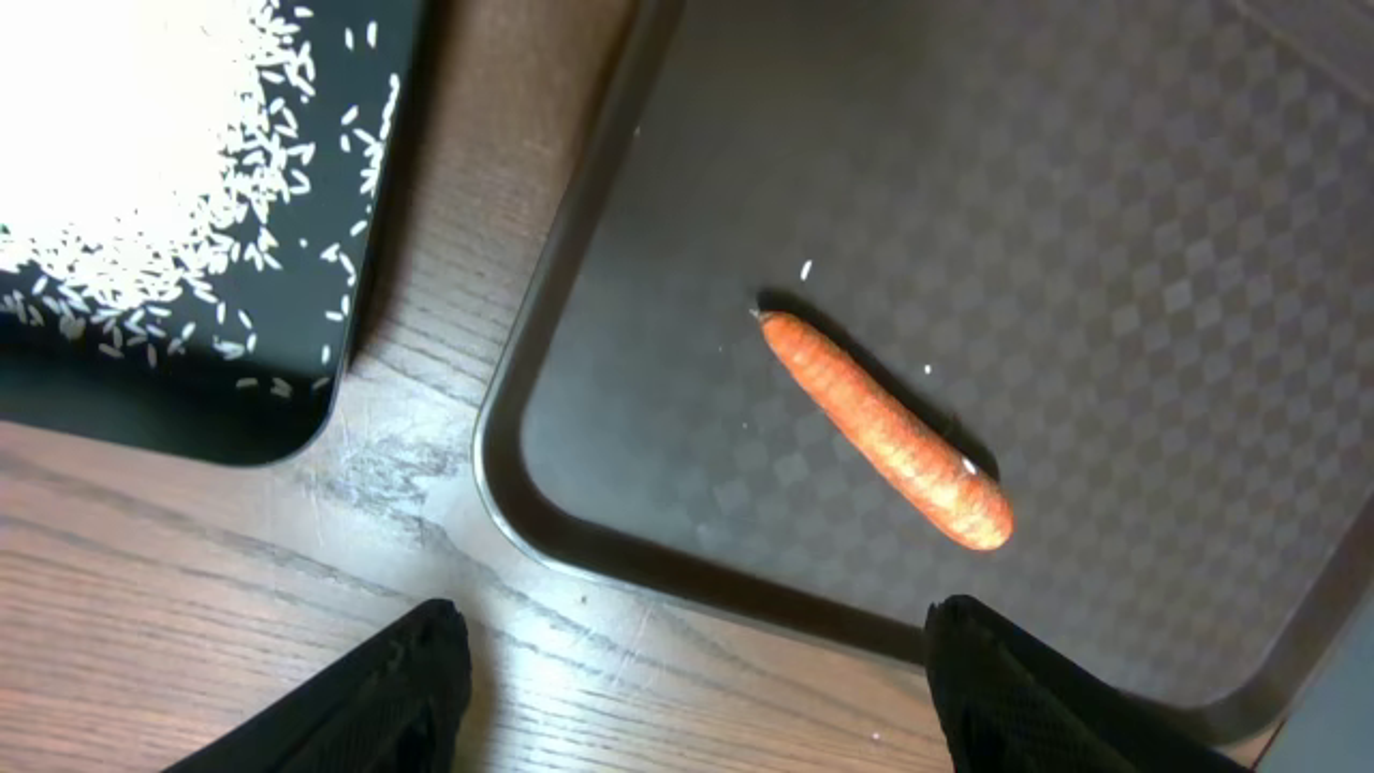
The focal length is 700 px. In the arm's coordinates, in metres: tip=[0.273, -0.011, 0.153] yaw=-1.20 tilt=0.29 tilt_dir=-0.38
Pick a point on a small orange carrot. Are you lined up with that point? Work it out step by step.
Small orange carrot: pixel (928, 471)
Going straight down, the gripper lands at: (601, 375)
Offset right in the picture ≈ 0.115 m
Offset up in the picture ≈ -0.035 m
Picture right, in the arm's axes = (cos(yaw), sin(yaw)) = (cos(-1.20), sin(-1.20)) = (0.362, -0.932)
Picture up, in the arm's axes = (-sin(yaw), cos(yaw)) = (0.932, 0.362)
Move = offset right × picture right + offset up × picture up = 0.115 × (0.362, -0.932) + (-0.035) × (0.932, 0.362) = (0.009, -0.120) m
Goal = tip + move = (0.273, -0.011) + (0.009, -0.120) = (0.282, -0.131) m
Distance to move = √(0.009² + (-0.120)²) = 0.120 m
Lined up (within 0.02 m)? 0.120 ≥ 0.02, so no
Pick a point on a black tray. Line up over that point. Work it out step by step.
Black tray: pixel (1061, 181)
Going straight down, the gripper lands at: (601, 375)
Offset right in the picture ≈ 0.171 m
Offset up in the picture ≈ 0.069 m
Picture right, in the arm's axes = (cos(yaw), sin(yaw)) = (cos(-1.20), sin(-1.20)) = (0.362, -0.932)
Picture up, in the arm's axes = (-sin(yaw), cos(yaw)) = (0.932, 0.362)
Move = offset right × picture right + offset up × picture up = 0.171 × (0.362, -0.932) + 0.069 × (0.932, 0.362) = (0.126, -0.134) m
Goal = tip + move = (0.273, -0.011) + (0.126, -0.134) = (0.399, -0.145) m
Distance to move = √(0.126² + (-0.134)²) = 0.184 m
Lined up already (within 0.02 m)? 0.184 ≥ 0.02, so no
